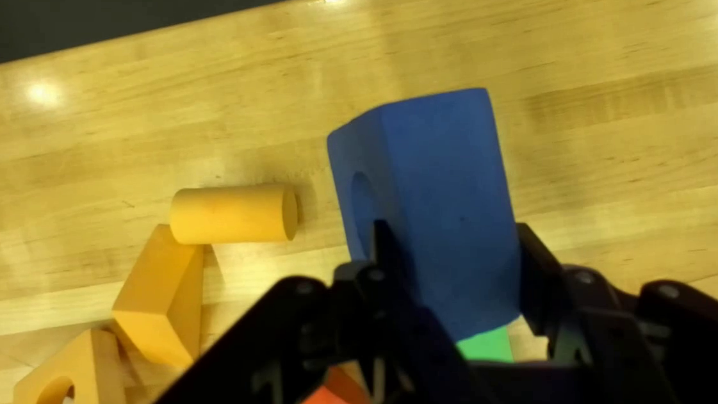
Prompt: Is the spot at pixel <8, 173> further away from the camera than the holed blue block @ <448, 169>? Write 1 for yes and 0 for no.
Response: 1

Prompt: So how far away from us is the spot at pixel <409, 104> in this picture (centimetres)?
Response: roughly 14.1 cm

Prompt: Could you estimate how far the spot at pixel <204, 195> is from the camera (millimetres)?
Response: roughly 308 mm

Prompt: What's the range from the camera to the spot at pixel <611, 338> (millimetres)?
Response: roughly 92 mm

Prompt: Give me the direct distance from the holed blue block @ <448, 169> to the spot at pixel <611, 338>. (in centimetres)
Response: roughly 6.6 cm

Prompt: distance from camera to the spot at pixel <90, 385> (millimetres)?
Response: roughly 311 mm

